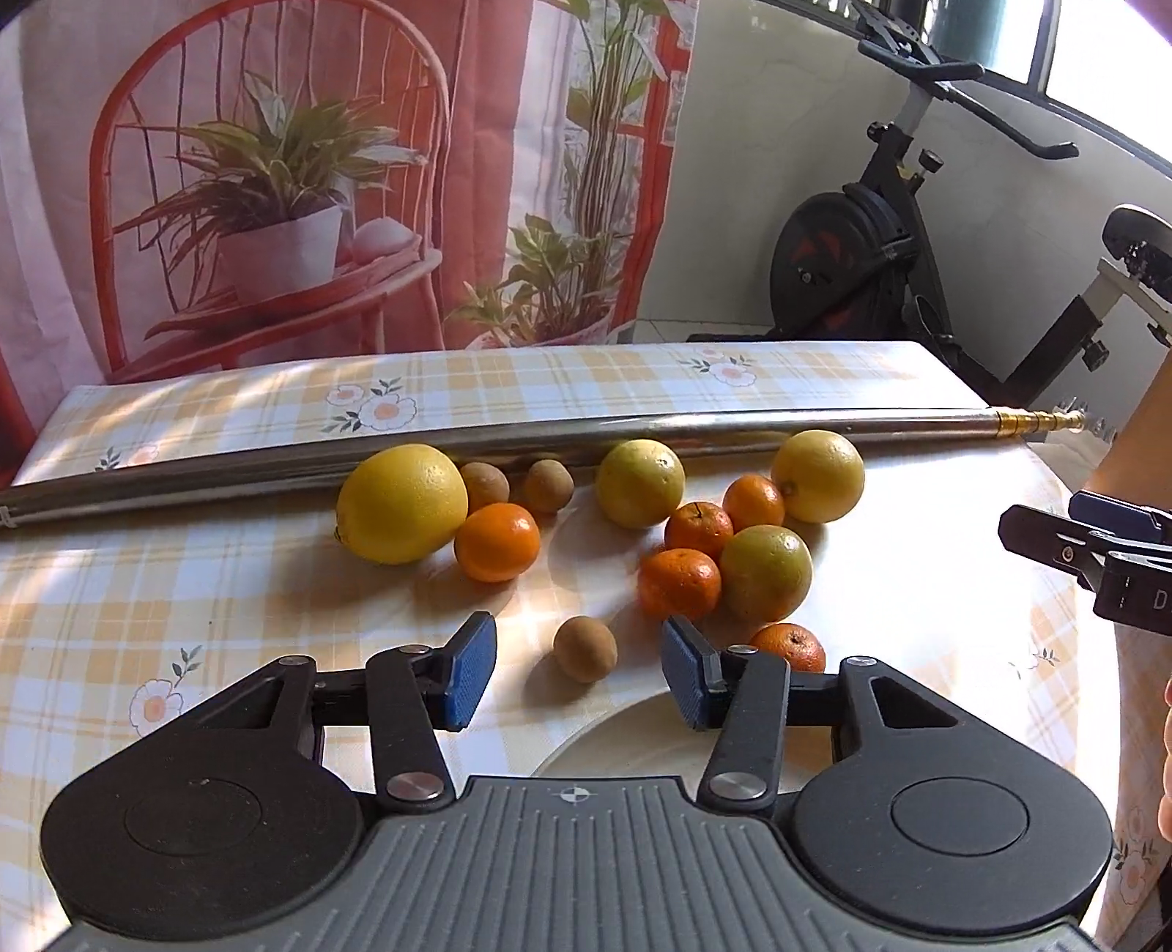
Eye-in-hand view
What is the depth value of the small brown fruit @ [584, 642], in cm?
21.8
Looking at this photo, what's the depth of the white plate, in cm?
18.8
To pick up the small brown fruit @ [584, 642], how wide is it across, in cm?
2.6
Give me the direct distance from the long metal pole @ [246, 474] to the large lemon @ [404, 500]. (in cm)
10.6
